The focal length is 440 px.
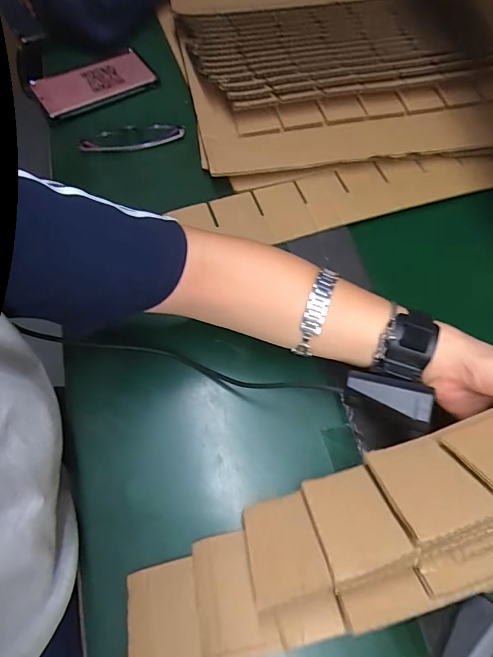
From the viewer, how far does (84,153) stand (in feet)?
1.819

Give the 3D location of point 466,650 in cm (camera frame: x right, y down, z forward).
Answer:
(14.0, 20.4, 27.8)

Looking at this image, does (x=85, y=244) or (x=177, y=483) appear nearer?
(x=85, y=244)

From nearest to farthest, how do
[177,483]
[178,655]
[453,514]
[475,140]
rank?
1. [453,514]
2. [178,655]
3. [177,483]
4. [475,140]

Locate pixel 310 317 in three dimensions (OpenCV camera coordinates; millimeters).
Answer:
(53, -9, 361)

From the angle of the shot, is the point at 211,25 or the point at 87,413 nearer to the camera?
the point at 87,413

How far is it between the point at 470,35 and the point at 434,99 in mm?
181

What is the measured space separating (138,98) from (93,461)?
0.471 meters

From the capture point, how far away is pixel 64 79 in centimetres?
58.5

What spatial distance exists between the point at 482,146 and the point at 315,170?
22.8 centimetres

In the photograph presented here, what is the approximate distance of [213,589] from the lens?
1.125 feet

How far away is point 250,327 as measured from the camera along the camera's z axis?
14.96 inches

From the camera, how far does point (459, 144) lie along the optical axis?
0.565m

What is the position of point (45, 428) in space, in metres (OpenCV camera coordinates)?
(-0.141, 0.071, 0.309)

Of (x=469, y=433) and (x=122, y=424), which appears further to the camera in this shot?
(x=122, y=424)

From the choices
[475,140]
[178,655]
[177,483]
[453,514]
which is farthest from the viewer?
[475,140]

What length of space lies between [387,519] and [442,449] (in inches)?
2.72

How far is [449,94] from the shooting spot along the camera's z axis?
575 mm

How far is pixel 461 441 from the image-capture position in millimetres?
321

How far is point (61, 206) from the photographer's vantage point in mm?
308

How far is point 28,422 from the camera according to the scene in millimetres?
293

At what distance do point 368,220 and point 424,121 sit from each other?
16.8cm

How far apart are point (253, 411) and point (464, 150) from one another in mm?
438
